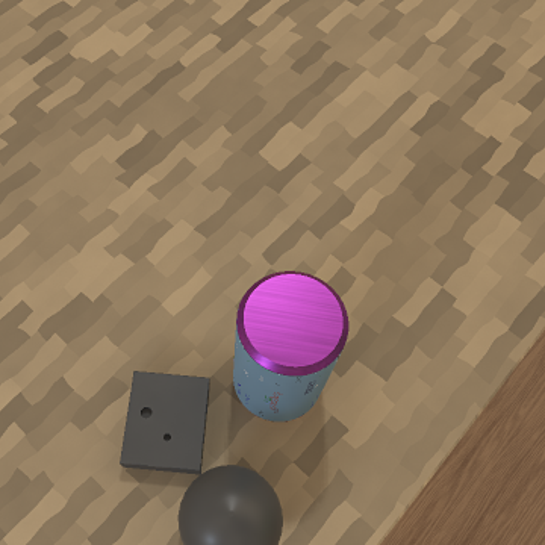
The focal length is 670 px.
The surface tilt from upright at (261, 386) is 0°.
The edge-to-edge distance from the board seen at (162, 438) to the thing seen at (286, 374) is 0.7 inches.
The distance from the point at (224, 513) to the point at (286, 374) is 3.7 inches.
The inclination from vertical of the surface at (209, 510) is 66°.
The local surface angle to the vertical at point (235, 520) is 83°.
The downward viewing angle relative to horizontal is 64°.
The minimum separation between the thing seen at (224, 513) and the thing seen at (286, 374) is 1.6 inches.
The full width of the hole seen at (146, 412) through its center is 0.3 inches.
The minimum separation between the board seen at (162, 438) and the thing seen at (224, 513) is 0.3 inches.
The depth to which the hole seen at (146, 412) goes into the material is 0.2 inches.
